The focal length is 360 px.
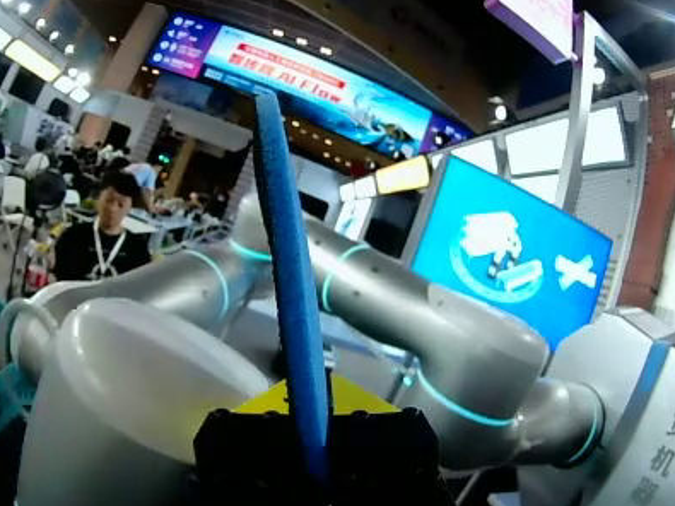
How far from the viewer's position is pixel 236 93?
626.0 centimetres

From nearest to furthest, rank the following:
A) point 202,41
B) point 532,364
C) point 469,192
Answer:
point 532,364
point 469,192
point 202,41

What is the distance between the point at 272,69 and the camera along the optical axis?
605.3 centimetres

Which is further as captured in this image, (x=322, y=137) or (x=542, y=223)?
(x=322, y=137)

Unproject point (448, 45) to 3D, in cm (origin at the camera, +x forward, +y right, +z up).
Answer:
(508.1, 188.4, 340.1)

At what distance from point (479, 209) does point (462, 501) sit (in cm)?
160.6

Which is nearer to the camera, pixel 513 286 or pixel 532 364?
pixel 532 364

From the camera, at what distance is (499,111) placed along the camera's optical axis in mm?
4224

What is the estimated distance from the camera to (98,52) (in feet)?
17.35

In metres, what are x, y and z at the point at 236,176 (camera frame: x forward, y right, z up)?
(6.587, -1.912, 1.439)

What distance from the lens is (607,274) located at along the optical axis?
2.17 meters

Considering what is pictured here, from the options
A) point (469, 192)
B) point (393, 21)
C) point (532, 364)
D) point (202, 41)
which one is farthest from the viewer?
point (202, 41)

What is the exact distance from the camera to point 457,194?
1.50m

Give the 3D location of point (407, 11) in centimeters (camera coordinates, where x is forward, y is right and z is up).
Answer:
(478.5, 117.5, 384.5)

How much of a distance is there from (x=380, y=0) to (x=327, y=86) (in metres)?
2.02

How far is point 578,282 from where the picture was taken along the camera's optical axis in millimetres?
1529

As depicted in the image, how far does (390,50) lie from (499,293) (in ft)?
15.28

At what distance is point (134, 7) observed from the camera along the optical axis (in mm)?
5212

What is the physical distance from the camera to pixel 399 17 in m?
4.77

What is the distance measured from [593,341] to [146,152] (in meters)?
6.99

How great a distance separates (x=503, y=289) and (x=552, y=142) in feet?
7.05

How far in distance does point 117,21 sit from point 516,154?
25.274 ft
